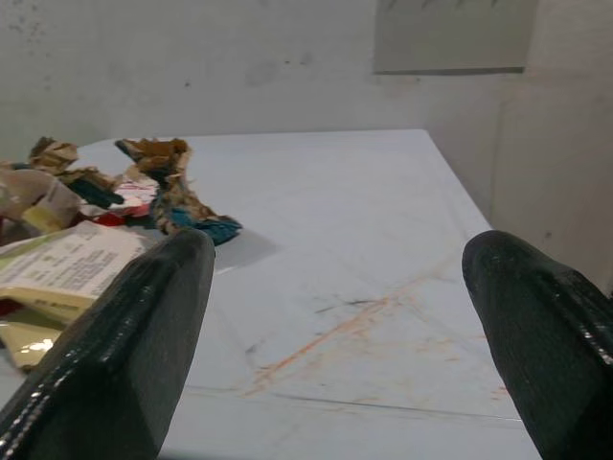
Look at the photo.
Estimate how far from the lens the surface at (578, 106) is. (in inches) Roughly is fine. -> 32
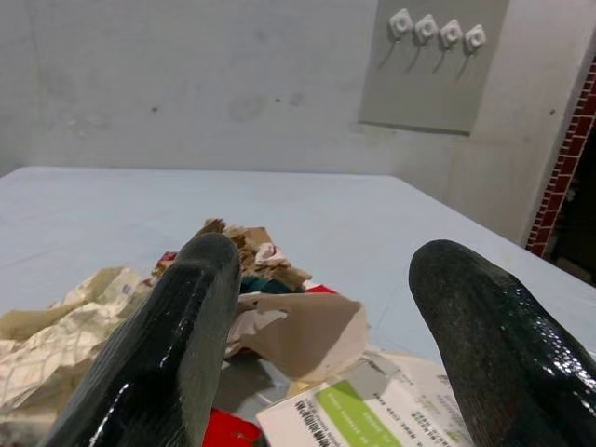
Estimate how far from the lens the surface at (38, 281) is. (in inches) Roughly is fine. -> 13
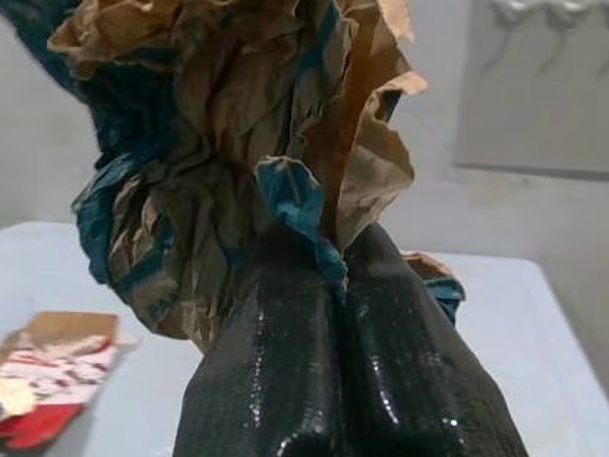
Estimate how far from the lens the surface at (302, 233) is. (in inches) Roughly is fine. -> 3
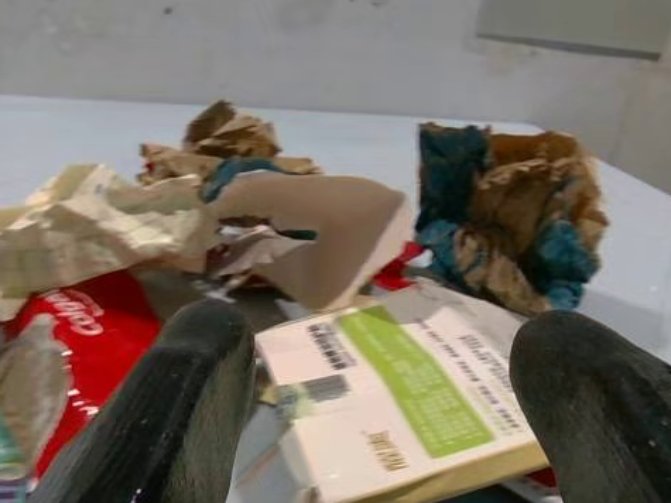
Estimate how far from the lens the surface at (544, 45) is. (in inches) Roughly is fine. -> 34
